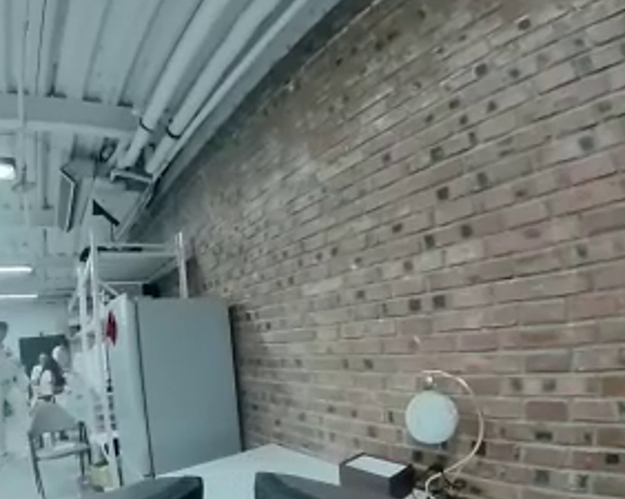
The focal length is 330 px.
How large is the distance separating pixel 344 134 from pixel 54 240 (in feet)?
13.748

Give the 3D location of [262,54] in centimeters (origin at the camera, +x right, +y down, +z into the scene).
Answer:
(-20.9, -97.3, 158.6)

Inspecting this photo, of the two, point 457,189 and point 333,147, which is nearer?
point 457,189

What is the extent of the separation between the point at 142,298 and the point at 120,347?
26.3 centimetres

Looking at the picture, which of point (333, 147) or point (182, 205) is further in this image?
point (182, 205)

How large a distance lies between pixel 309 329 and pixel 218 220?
947 mm

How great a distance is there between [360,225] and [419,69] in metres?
0.539

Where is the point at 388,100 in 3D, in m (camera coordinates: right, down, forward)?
(0.264, -0.496, 1.130)

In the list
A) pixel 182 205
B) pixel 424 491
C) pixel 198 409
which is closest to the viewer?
pixel 424 491

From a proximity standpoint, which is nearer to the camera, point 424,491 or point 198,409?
point 424,491

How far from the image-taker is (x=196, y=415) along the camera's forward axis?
1.377 m

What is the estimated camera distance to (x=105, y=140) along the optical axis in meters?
2.336

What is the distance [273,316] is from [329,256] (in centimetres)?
42.0

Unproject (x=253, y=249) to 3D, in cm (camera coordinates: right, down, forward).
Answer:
(-28.6, -0.4, 164.6)

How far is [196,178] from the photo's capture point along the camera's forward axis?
2182 millimetres

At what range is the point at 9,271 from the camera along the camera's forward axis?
3.409 metres

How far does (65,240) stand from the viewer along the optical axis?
3662 mm

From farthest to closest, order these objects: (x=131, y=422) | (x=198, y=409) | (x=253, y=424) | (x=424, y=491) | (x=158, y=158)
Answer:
(x=158, y=158) > (x=253, y=424) > (x=198, y=409) > (x=131, y=422) > (x=424, y=491)

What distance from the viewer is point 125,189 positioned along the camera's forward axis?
247.9 cm

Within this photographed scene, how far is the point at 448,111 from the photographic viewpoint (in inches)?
38.50

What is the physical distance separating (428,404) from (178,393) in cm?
110.4

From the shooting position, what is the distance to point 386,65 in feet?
3.727

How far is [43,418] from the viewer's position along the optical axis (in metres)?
1.968
